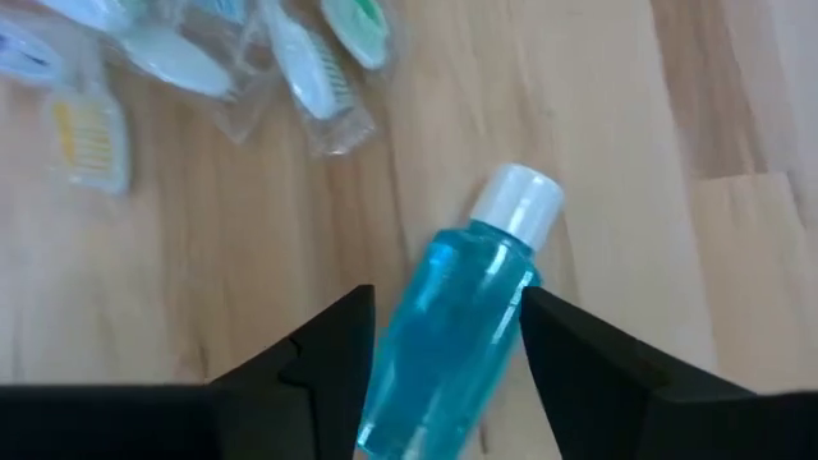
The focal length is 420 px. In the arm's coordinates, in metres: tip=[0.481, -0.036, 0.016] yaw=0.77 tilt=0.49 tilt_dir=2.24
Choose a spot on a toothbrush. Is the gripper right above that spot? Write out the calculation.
Toothbrush: pixel (304, 58)
Spot straight below the gripper: (443, 300)
Gap right in the image ≈ -0.042 m
Gap up in the image ≈ 0.071 m
Image right, in the arm's axes = (cos(yaw), sin(yaw)) = (cos(0.77), sin(0.77)) = (0.718, 0.696)
Image up, in the arm's axes = (-sin(yaw), cos(yaw)) = (-0.696, 0.718)
Move = gap right * image right + gap up * image up = -0.042 * (0.718, 0.696) + 0.071 * (-0.696, 0.718) = (-0.080, 0.022) m
Goal = tip + move = (0.481, -0.036) + (-0.080, 0.022) = (0.401, -0.014) m
Distance to move = sqrt((-0.080)^2 + 0.022^2) = 0.083 m
Lined up (within 0.02 m)? 0.083 >= 0.02, so no
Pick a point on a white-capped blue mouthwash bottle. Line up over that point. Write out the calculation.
White-capped blue mouthwash bottle: pixel (447, 344)
Spot straight below the gripper: (443, 300)
Gap right in the image ≈ 0.002 m
Gap up in the image ≈ -0.013 m
Image right, in the arm's axes = (cos(yaw), sin(yaw)) = (cos(0.77), sin(0.77)) = (0.718, 0.696)
Image up, in the arm's axes = (-sin(yaw), cos(yaw)) = (-0.696, 0.718)
Move = gap right * image right + gap up * image up = 0.002 * (0.718, 0.696) + (-0.013) * (-0.696, 0.718) = (0.010, -0.008) m
Goal = tip + move = (0.481, -0.036) + (0.010, -0.008) = (0.491, -0.044) m
Distance to move = sqrt(0.010^2 + (-0.008)^2) = 0.013 m
Already lined up (within 0.02 m)? 0.013 < 0.02, so yes
